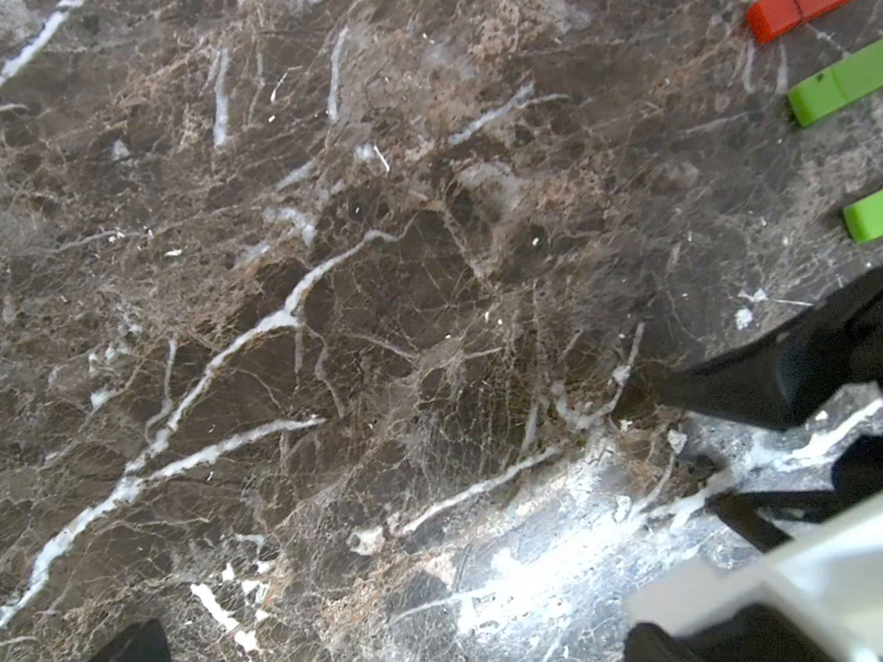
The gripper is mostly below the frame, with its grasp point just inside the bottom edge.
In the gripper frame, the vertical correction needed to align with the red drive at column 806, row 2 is 139 mm up.
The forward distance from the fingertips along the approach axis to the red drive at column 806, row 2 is 206 mm.
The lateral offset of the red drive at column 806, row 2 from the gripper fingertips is 193 mm right.
